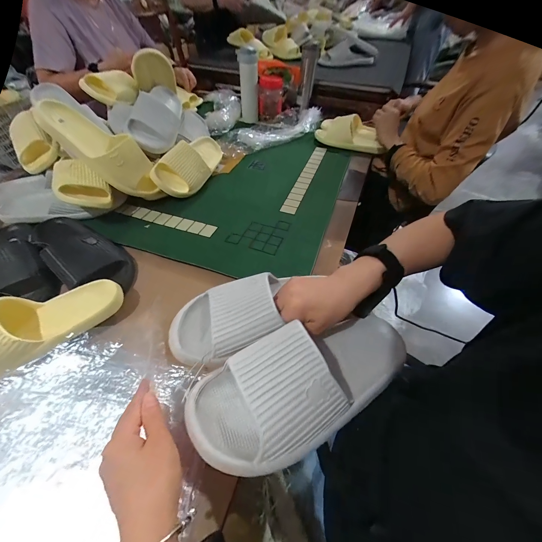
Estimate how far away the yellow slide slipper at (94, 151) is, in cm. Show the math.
Edges: (37, 102), (165, 194)
Real size parallel to the image plane ≈ 34.1 cm
Size in pixels = sqrt((165 - 37)^2 + (194 - 102)^2) = 158 px
Focal length ≈ 240 px
Depth = focal length * real size / size in pixels = 240 * 34.1 / 158 = 51.8 cm
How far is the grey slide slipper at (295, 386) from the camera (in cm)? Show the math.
Edges: (198, 454), (387, 322)
Real size parallel to the image plane ≈ 25.6 cm
Size in pixels = sqrt((387 - 198)^2 + (454 - 322)^2) = 231 px
Depth = focal length * real size / size in pixels = 240 * 25.6 / 231 = 26.6 cm
